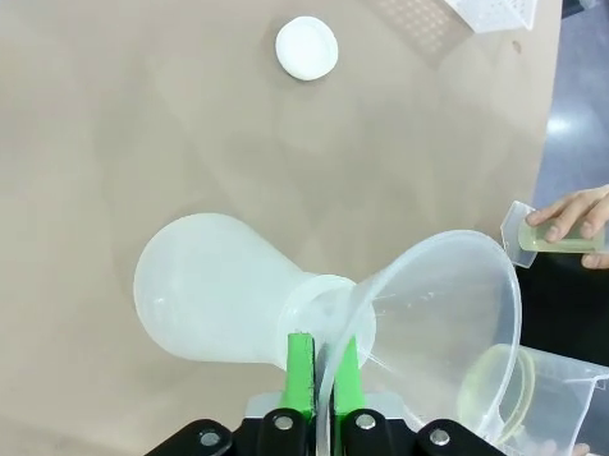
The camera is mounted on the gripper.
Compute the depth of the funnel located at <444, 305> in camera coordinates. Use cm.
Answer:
17.5
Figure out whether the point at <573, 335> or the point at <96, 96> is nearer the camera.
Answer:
point at <96, 96>
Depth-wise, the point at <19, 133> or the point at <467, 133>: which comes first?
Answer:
point at <19, 133>
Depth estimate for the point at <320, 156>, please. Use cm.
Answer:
37.9
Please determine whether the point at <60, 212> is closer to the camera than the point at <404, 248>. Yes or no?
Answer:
yes
